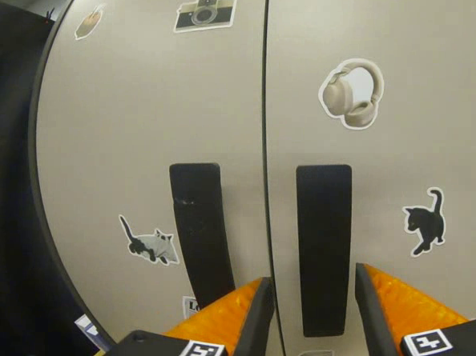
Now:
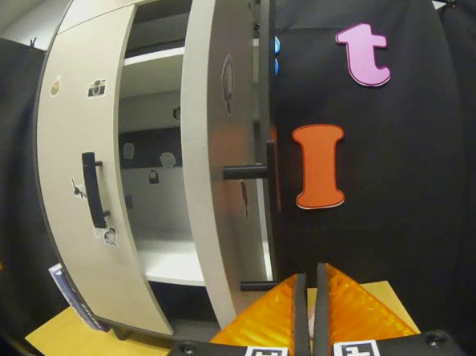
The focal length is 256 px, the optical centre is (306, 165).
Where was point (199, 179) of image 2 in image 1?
moved
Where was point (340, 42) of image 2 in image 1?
hidden
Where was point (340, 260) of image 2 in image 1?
hidden
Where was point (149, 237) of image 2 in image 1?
hidden
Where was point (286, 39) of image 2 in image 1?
hidden
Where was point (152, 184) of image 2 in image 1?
hidden
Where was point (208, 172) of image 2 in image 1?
moved
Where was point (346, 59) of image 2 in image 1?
hidden
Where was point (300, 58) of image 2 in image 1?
hidden
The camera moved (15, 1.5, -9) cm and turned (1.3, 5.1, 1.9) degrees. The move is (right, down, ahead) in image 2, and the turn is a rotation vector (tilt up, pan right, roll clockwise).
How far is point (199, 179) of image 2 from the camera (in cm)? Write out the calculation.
In image 1: it moved, so can't triangulate
Depth by eye ~ 7.2 cm
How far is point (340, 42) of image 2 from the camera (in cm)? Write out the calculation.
In image 1: hidden, so can't triangulate
Depth by eye ~ 47.1 cm
